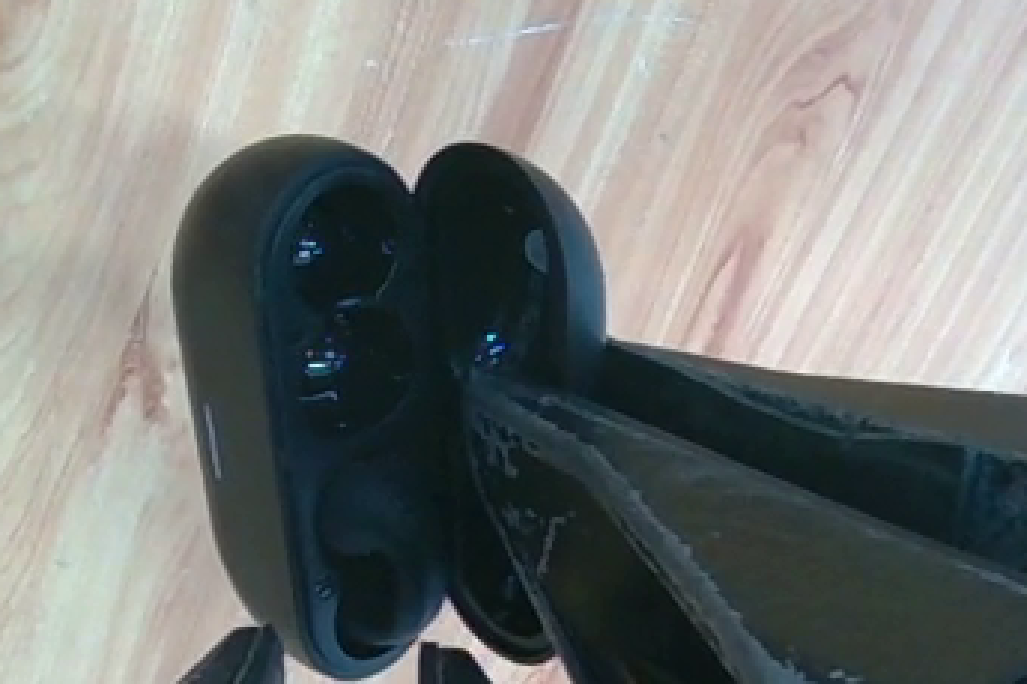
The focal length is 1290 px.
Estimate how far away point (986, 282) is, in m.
0.403
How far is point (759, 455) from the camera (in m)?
0.131
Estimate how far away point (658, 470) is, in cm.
11.8
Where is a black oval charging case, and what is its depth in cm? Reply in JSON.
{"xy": [368, 291], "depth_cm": 14.4}
